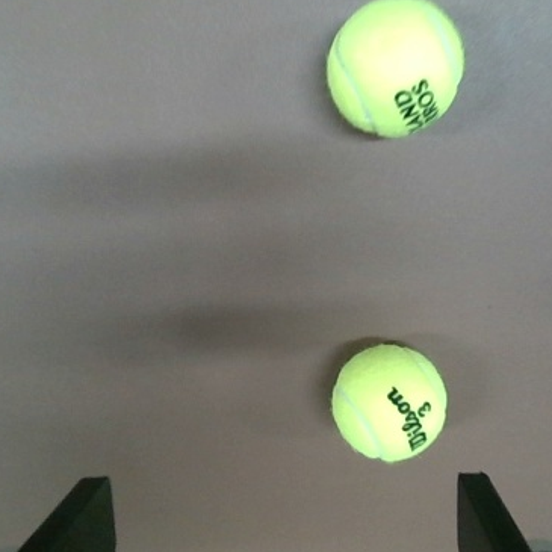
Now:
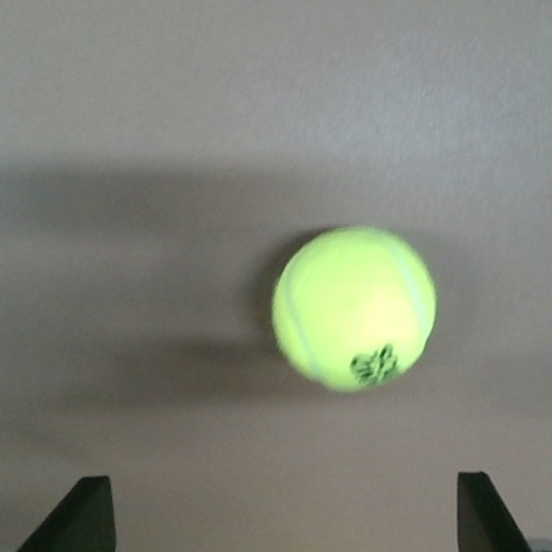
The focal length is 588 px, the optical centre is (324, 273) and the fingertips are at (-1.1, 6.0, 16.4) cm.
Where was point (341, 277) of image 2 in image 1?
[379, 26]
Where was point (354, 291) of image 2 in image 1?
[391, 35]
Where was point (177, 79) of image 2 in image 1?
out of view
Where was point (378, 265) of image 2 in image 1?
[410, 11]
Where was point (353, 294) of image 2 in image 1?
[390, 37]
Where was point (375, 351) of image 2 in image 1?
[414, 85]
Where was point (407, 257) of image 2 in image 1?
[435, 11]
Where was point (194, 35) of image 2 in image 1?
out of view
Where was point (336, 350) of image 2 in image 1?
[380, 87]
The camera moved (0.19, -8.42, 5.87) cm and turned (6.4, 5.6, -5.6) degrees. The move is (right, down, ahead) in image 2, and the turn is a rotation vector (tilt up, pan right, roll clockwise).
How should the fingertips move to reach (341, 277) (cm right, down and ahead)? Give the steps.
In image 1: (379, 26)
Lens distortion: small
Corrected for the turn = (379, 26) rotated by (-6.4, -5.6, 5.6) degrees = (340, 105)
Disparity in y = 105 - 277 = -172 px
Pixels from centre = 105 - 273 = -168 px
Depth = (focal length * move down - pixels from centre * move ahead) / disparity = (588 * (-8.42) - (-168) * 5.87) / (-172) = (-4950.96 - (-986.16)) / (-172) = -3964.8 / (-172) = 23.1 cm
Right of the camera = (x - centre x) * depth / focal length = (341 - 324) * 23.1 / 588 = 0.7 cm
Down from the camera = (y - centre y) * depth / focal length = (277 - 273) * 23.1 / 588 = 0.2 cm
Offset = (right, down, depth) - fingertips = (0.7, 0.2, 23.1) - (-1.1, 6.0, 16.4) = (1.8, -5.8, 6.7) cm
Would the fingertips close on that exact spot? no
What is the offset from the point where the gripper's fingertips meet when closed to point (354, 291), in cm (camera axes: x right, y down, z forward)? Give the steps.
In image 1: (391, 35)
Lens distortion: small
Corrected for the turn = (391, 35) rotated by (-6.4, -5.6, 5.6) degrees = (351, 114)
Disparity in y = 114 - 291 = -177 px
Pixels from centre = 114 - 273 = -159 px
Depth = (focal length * move down - pixels from centre * move ahead) / disparity = (588 * (-8.42) - (-159) * 5.87) / (-177) = (-4950.96 - (-933.33)) / (-177) = -4017.63 / (-177) = 22.7 cm
Right of the camera = (x - centre x) * depth / focal length = (354 - 324) * 22.7 / 588 = 1.2 cm
Down from the camera = (y - centre y) * depth / focal length = (291 - 273) * 22.7 / 588 = 0.7 cm
Offset = (right, down, depth) - fingertips = (1.2, 0.7, 22.7) - (-1.1, 6.0, 16.4) = (2.3, -5.3, 6.3) cm
Would the fingertips close on that exact spot? no
